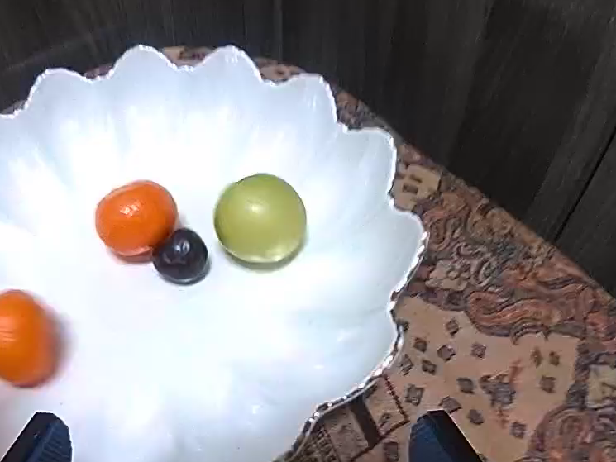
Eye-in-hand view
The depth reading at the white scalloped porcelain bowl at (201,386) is 24.9 cm.
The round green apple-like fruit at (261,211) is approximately 4.7 cm in width.
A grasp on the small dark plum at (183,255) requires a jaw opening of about 2.8 cm.
